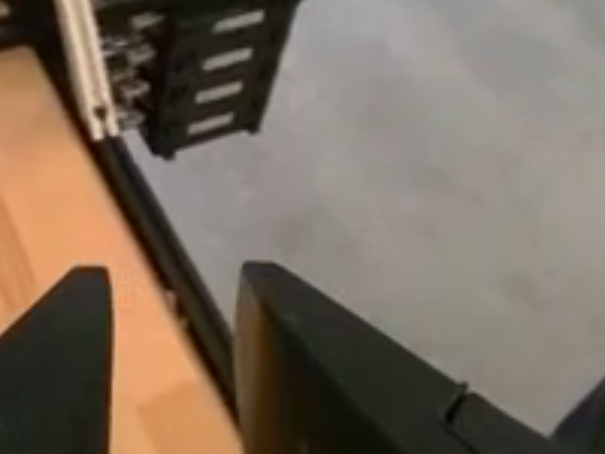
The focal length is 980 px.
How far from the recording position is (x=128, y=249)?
2.084 feet

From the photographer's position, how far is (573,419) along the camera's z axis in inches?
52.87

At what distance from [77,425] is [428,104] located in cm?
184.7

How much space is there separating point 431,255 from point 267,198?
0.28 metres

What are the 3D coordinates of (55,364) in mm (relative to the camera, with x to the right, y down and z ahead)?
(-20, 11, 76)

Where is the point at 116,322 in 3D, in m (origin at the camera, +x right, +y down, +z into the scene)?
(-0.116, 0.059, 0.603)

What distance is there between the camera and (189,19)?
77.5 centimetres

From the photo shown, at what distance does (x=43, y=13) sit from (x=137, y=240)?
18.5cm

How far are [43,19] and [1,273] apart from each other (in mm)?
201

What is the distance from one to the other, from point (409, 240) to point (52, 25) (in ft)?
3.53

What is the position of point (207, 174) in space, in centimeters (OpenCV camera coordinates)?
(-16.7, -9.0, 167.1)

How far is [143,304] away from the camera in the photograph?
61.5 centimetres

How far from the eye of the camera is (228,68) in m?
0.84

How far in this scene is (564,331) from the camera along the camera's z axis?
165.7cm

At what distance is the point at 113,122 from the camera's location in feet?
2.23

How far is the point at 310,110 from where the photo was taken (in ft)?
5.94

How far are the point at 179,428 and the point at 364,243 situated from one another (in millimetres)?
1103

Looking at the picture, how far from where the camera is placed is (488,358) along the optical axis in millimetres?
1593
